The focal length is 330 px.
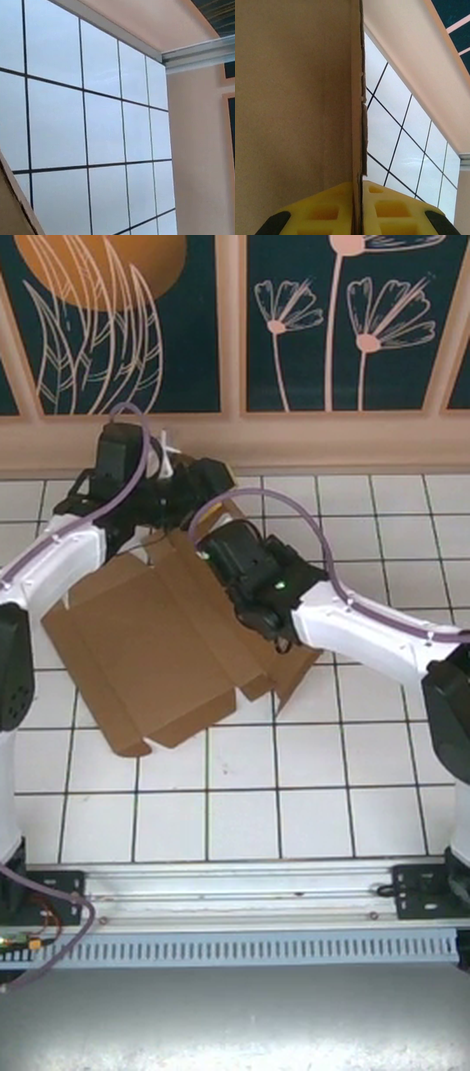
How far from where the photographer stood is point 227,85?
700 mm

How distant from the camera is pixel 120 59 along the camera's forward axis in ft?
1.729

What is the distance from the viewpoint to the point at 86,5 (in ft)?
1.543

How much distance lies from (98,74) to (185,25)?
9.09 inches

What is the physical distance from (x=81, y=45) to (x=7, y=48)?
12.8cm

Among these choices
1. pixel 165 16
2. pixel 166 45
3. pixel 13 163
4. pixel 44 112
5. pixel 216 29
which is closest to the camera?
pixel 13 163

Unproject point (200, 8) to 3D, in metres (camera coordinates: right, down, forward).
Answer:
(0.135, -0.176, 0.539)

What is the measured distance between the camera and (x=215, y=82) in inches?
28.06

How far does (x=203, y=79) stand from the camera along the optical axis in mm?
727

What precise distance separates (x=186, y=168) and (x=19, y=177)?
48.0 centimetres

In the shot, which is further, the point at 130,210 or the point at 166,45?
the point at 166,45

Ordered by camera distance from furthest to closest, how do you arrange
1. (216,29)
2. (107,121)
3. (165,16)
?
(216,29) > (165,16) > (107,121)

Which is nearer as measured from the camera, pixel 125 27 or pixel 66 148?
pixel 66 148

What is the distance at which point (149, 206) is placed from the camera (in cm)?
55.4

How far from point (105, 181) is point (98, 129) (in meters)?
0.073

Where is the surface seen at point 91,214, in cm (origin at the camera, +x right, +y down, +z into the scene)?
(-3.3, 12.4, 41.0)

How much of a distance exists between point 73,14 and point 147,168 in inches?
11.08

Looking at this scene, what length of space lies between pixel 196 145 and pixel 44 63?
44.8 cm

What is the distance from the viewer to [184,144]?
0.730 meters

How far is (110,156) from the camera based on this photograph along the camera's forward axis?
466 millimetres

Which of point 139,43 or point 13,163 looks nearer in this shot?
point 13,163

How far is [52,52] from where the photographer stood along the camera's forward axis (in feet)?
1.267

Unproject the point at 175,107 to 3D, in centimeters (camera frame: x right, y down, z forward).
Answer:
(13.3, -2.3, 75.2)
